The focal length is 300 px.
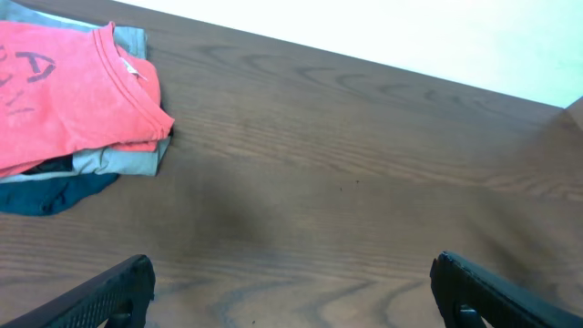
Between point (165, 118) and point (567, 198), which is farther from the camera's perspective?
point (567, 198)

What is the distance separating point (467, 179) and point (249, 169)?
43.9 cm

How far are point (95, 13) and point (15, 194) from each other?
15.64 inches

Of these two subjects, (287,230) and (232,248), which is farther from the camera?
(287,230)

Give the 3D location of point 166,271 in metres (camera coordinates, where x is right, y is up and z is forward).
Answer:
(-0.148, -0.125, 0.343)

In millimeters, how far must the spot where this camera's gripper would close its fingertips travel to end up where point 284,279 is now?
304

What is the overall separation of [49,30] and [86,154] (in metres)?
0.152

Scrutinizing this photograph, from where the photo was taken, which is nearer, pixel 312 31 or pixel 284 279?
pixel 284 279

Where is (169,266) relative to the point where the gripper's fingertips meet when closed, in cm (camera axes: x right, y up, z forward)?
(-14.5, -8.7, 25.2)

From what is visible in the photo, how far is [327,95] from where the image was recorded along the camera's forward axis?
0.611 meters

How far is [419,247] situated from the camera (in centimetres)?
46.4

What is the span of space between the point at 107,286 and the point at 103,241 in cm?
32.5

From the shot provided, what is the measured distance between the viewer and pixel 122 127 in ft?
1.100

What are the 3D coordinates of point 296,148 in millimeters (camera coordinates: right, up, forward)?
(5, 26, 505)

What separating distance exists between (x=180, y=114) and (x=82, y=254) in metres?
0.242

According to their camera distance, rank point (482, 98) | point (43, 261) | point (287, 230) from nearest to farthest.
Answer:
point (43, 261) → point (287, 230) → point (482, 98)

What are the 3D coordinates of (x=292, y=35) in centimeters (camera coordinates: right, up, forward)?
(-0.2, 29.4, 67.0)

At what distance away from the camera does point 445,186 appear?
559 mm

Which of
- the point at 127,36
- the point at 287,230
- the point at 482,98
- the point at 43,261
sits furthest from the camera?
the point at 482,98

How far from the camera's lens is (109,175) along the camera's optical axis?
37.1cm

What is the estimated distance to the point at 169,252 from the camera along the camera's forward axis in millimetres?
355

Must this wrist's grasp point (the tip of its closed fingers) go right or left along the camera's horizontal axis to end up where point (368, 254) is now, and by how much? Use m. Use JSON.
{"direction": "right", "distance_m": 0.110}

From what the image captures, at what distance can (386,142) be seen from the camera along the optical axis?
1.903 ft

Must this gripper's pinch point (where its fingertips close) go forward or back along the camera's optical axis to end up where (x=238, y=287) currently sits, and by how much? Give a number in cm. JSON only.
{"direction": "forward", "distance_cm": 26.1}

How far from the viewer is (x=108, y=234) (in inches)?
13.65

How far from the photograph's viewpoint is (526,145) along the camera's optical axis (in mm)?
723

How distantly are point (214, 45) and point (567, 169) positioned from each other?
34.57 inches
